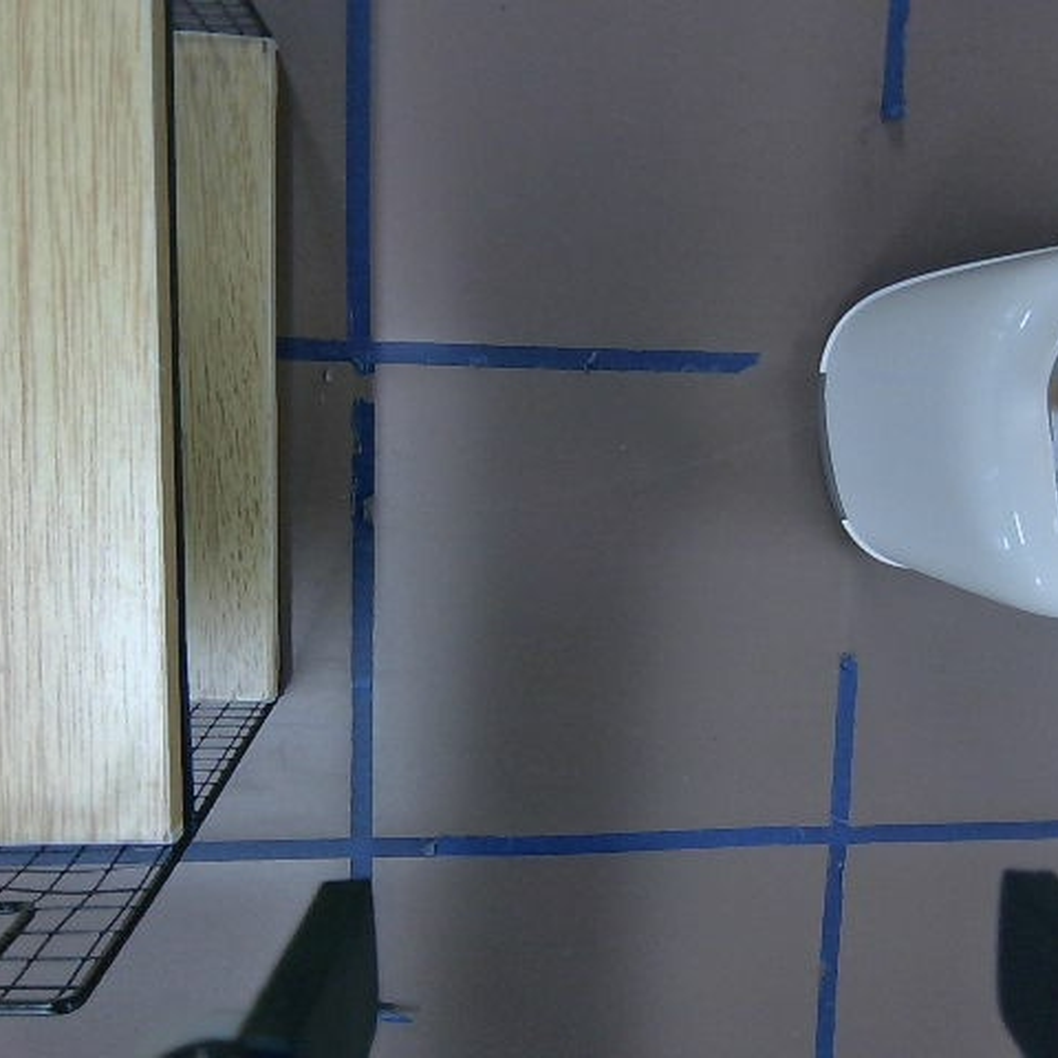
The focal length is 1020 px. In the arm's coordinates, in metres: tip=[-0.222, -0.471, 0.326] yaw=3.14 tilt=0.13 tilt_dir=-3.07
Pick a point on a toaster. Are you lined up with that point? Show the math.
Toaster: pixel (946, 441)
Going straight down, the gripper lands at: (540, 583)
Error right in the picture: about 0.138 m
Error up in the picture: about 0.065 m
Picture right, in the arm's axes = (cos(yaw), sin(yaw)) = (cos(3.14), sin(3.14)) = (-1.000, 0.002)
Picture up, in the arm's axes = (-sin(yaw), cos(yaw)) = (-0.002, -1.000)
Move = error right * picture right + error up * picture up = 0.138 * (-1.000, 0.002) + 0.065 * (-0.002, -1.000) = (-0.138, -0.065) m
New position = tip + move = (-0.222, -0.471) + (-0.138, -0.065) = (-0.360, -0.536) m
Length of the move = sqrt((-0.138)^2 + (-0.065)^2) = 0.153 m
Lined up (within 0.02 m)? 0.153 >= 0.02, so no
